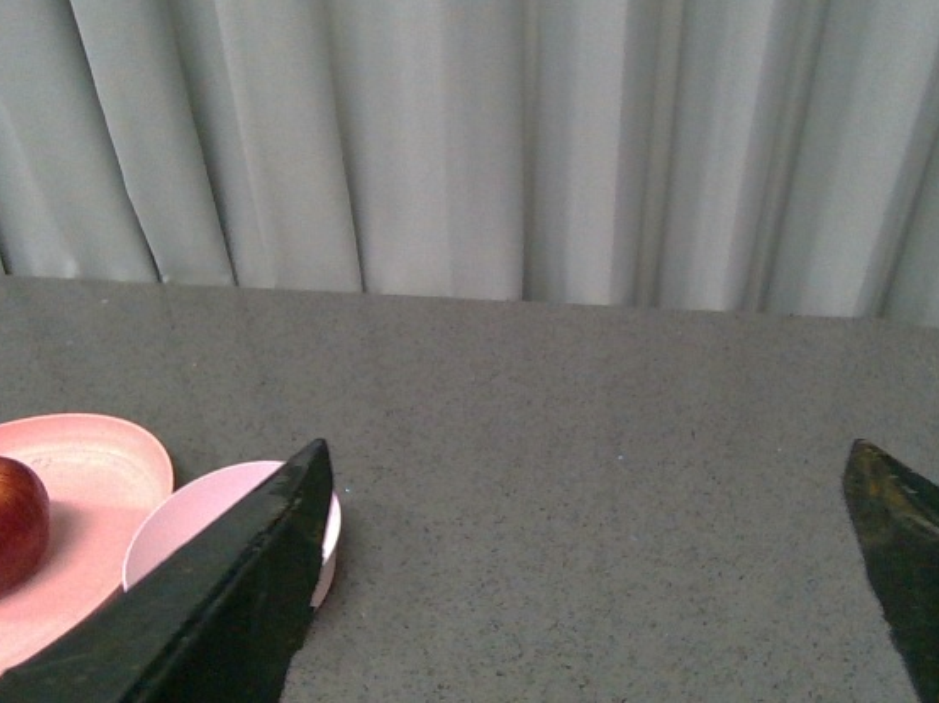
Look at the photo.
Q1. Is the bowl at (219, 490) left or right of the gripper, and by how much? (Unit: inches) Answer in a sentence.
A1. Lining my fingers up with the bowl at (219, 490) takes a sideways move of 8 in left.

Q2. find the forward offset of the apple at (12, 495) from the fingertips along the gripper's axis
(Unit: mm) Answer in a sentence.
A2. For the fingertips to be even with the apple at (12, 495), the arm must advance 212 mm.

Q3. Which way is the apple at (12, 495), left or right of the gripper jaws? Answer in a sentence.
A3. Measured against the claw, the apple at (12, 495) lies left.

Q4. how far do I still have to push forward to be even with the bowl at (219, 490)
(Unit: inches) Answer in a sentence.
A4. Measured along the approach axis, the fingertips are short of the bowl at (219, 490) by 10 in.

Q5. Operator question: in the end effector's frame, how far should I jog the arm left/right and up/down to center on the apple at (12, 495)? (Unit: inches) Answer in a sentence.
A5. The sideways and vertical offset from the gripper's axis to the apple at (12, 495) is 12 in left and 9 in down.

